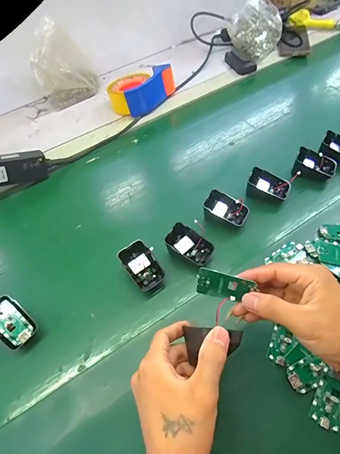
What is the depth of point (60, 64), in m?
0.66
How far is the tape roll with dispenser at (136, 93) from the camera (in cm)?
70.0
